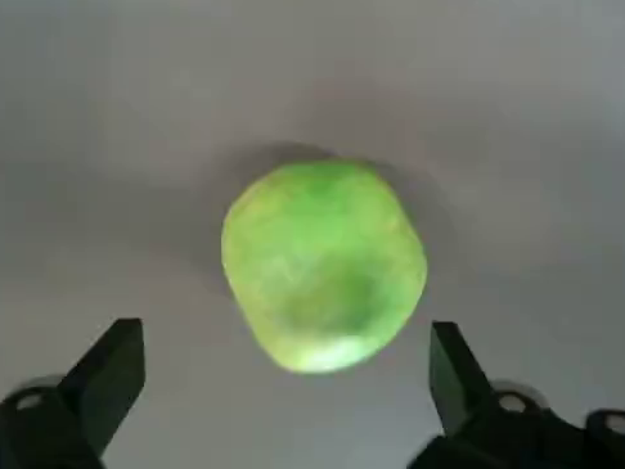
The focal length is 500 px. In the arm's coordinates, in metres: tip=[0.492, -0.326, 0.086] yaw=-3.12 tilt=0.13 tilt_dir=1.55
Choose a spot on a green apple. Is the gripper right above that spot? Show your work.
Green apple: at (323, 257)
Where the gripper would land: (293, 299)
Error right in the picture ~ 0.010 m
Error up in the picture ~ 0.014 m
Picture right, in the arm's axes = (cos(yaw), sin(yaw)) = (cos(-3.12), sin(-3.12)) = (-1.000, -0.022)
Picture up, in the arm's axes = (-sin(yaw), cos(yaw)) = (0.022, -1.000)
Move = error right * picture right + error up * picture up = 0.010 * (-1.000, -0.022) + 0.014 * (0.022, -1.000) = (-0.010, -0.014) m
Goal = tip + move = (0.492, -0.326) + (-0.010, -0.014) = (0.482, -0.340) m
Distance to move = sqrt((-0.010)**2 + (-0.014)**2) = 0.017 m
Lined up (within 0.02 m)? 0.017 < 0.02, so yes
